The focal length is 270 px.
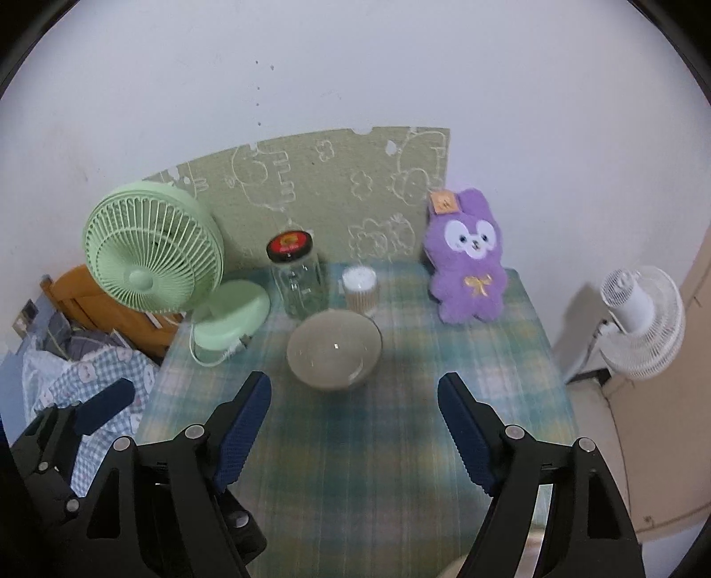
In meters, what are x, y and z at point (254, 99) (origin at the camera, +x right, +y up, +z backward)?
(-0.157, 0.325, -0.324)

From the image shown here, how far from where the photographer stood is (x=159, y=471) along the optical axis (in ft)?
0.188

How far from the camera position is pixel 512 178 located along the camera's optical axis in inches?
15.59

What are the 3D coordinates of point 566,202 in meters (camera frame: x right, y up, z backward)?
(0.437, 0.209, -0.406)

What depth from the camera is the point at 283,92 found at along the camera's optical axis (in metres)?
0.319

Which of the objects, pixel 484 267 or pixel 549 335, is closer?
pixel 484 267

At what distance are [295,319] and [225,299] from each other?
0.509 ft

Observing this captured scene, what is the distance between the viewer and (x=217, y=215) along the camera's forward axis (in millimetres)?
481

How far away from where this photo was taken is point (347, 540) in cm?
23.2

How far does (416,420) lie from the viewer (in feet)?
1.102

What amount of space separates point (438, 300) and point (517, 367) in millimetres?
185

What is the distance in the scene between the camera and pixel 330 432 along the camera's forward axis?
33.6cm

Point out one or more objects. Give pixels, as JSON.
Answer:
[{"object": "white fan", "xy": [640, 320]}]

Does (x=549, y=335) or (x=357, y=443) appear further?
(x=549, y=335)

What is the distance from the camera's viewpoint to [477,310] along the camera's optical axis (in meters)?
0.417

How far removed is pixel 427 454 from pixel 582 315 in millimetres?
727

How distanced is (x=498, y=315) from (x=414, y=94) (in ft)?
1.269

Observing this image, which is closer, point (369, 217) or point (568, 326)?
point (369, 217)
